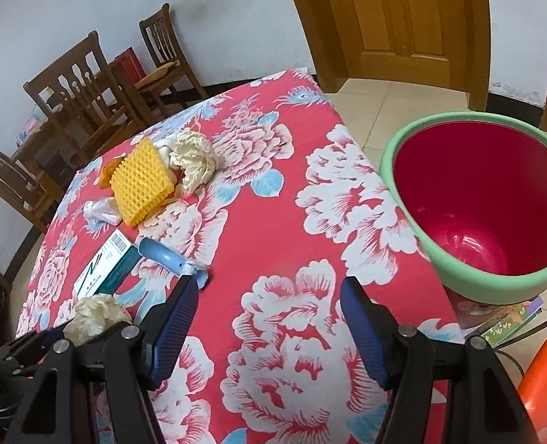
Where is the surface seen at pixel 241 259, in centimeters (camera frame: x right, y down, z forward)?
(-2.5, 3.0, 20.2)

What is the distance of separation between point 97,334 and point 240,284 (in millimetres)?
120

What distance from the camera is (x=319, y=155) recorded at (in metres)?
0.248

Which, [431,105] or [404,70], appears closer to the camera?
[431,105]

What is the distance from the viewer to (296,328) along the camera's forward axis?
0.156m

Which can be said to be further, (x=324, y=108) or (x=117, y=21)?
(x=117, y=21)

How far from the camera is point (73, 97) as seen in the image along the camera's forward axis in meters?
0.810

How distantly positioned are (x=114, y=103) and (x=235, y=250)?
1.305 meters

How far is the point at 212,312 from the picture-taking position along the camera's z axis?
0.182m

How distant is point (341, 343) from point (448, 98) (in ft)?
4.896

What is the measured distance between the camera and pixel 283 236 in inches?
8.01

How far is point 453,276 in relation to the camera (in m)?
0.163

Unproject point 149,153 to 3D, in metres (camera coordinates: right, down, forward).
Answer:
(-0.140, -0.076, 0.261)

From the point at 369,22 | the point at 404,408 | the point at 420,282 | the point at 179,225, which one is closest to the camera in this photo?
the point at 404,408

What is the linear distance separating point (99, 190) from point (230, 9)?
1.494 meters

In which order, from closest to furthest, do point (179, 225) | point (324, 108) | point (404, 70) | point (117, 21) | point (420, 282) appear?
point (420, 282), point (179, 225), point (324, 108), point (404, 70), point (117, 21)

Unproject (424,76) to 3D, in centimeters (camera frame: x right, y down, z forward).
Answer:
(89.0, -83.8, 114.7)

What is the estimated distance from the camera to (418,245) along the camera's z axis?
16.1cm

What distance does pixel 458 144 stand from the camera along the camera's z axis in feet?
0.915

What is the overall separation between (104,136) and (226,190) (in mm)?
1188

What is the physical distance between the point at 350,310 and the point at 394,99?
4.719 ft

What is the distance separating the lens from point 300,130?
28.5cm
